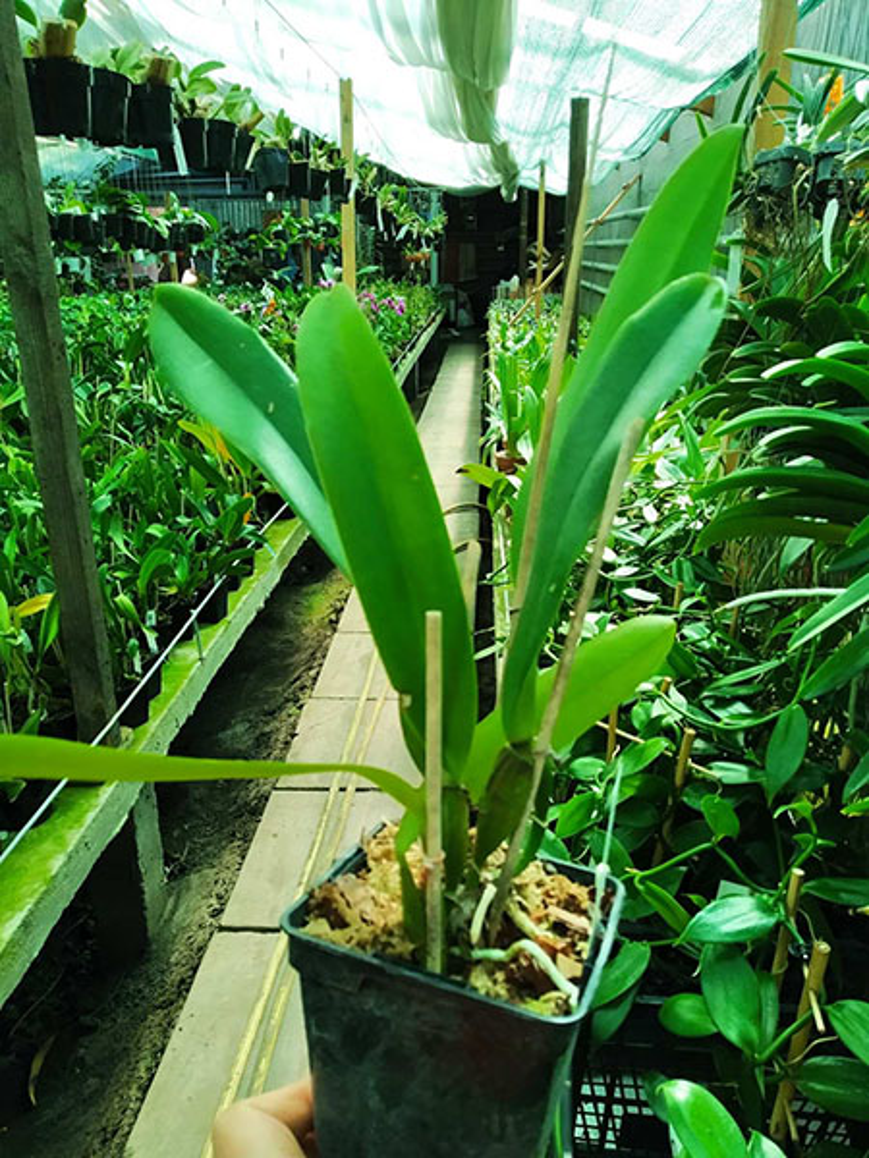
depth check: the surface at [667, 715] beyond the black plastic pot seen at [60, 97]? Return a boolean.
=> False
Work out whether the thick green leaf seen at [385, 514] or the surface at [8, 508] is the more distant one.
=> The surface at [8, 508], I'd say.
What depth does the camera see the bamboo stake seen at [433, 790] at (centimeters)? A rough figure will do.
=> It's about 42 cm away.
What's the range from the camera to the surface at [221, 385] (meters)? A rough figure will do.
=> Somewhere near 0.48 m.
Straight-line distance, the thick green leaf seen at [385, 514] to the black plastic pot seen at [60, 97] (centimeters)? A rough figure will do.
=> roughly 116 cm
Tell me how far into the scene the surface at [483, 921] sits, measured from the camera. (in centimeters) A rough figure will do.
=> Maybe 47 cm.
